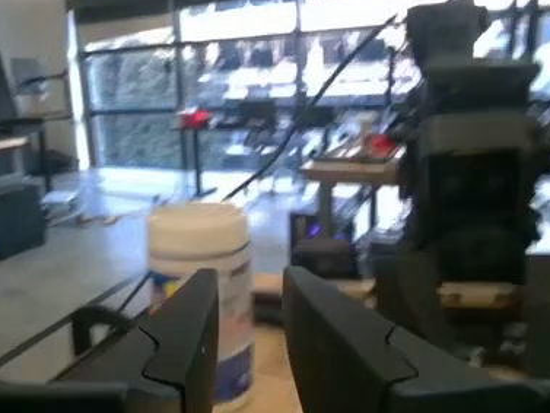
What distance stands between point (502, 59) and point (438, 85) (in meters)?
0.040

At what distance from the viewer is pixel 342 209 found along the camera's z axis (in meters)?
2.690

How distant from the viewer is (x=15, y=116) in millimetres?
3933

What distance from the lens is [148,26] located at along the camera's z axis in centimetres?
512.8

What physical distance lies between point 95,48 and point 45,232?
2682 millimetres

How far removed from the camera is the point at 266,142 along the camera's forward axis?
4.602 meters

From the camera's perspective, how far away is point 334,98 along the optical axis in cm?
466.7

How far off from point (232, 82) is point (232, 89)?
76mm

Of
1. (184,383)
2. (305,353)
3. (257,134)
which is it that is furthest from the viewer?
(257,134)

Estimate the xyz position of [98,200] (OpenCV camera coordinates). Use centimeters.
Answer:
(-182.4, -6.0, 470.0)

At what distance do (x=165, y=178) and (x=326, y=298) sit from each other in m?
5.307

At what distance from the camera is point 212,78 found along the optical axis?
5.063m

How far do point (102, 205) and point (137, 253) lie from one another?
54.00 inches

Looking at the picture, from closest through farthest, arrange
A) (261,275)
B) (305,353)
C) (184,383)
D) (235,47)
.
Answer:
(184,383) → (305,353) → (261,275) → (235,47)

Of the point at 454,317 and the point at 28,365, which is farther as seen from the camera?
the point at 28,365

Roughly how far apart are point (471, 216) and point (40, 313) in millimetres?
2705

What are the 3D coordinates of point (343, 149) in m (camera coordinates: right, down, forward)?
(0.306, -0.261, 2.227)

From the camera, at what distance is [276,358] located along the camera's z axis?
2.002 ft

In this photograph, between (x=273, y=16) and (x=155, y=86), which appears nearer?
(x=273, y=16)

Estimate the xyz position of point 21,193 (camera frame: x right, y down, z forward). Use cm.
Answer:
(-191.5, -9.9, 335.0)

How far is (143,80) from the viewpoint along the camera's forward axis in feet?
17.243

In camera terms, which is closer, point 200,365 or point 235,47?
point 200,365

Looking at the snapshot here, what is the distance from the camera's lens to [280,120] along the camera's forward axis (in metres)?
4.465
